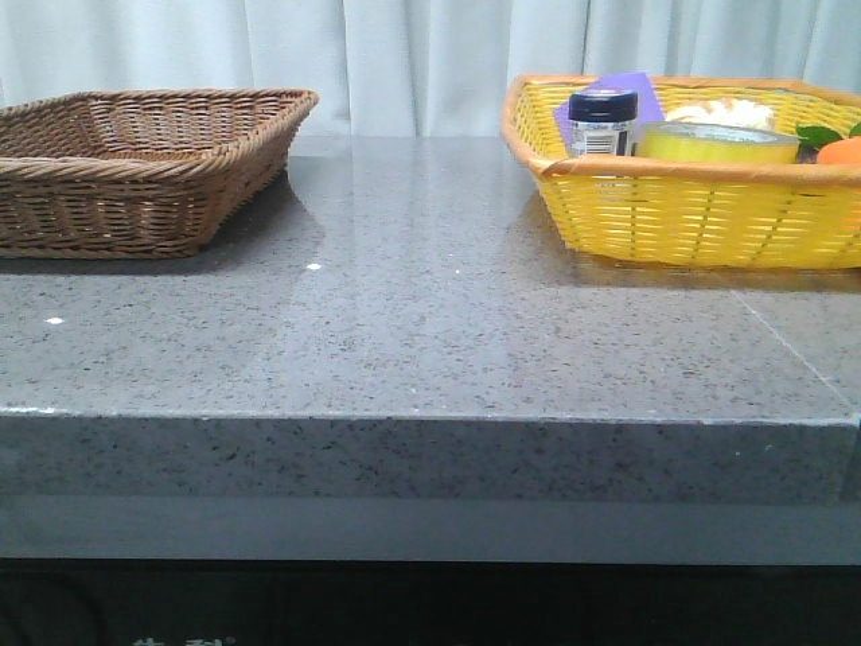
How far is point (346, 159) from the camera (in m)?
0.854
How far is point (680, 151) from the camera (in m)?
0.464
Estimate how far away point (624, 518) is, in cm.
29.3
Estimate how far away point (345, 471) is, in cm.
26.1
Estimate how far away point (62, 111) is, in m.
0.612
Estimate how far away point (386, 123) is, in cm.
83.2
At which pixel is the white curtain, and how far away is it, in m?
(367, 69), 0.800 m
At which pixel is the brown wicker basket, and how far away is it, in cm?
(228, 140), 65.8 cm
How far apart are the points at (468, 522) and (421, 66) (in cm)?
68.5
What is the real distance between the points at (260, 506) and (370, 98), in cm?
63.4
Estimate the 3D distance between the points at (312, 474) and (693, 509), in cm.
16.6
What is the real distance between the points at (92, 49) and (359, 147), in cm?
34.3
